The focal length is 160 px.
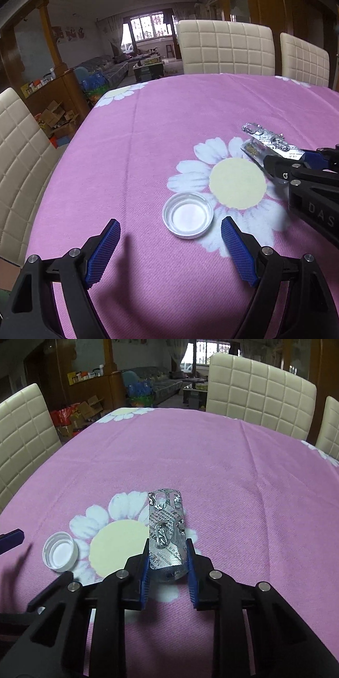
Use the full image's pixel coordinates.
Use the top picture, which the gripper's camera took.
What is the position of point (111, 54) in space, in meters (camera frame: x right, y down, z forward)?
(-1.938, -3.902, 4.147)

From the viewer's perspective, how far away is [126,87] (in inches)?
16.48

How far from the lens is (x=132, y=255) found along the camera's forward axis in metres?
0.12

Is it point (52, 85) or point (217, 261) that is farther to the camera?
point (52, 85)

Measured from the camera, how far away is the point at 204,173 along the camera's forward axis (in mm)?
160

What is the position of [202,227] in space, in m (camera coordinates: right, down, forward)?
(0.027, 0.046, 0.120)

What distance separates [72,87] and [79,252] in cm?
220.0

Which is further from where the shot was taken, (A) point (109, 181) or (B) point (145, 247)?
(A) point (109, 181)

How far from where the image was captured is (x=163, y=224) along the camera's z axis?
0.13m

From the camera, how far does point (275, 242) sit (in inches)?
3.92

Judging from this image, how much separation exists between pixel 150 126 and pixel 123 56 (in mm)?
5601

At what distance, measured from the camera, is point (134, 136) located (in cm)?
22.6

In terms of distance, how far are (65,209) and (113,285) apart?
10.7 centimetres

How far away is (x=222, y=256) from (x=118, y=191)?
119mm

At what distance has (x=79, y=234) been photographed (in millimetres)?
132

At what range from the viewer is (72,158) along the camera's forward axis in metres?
0.22

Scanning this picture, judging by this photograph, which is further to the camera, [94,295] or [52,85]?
[52,85]
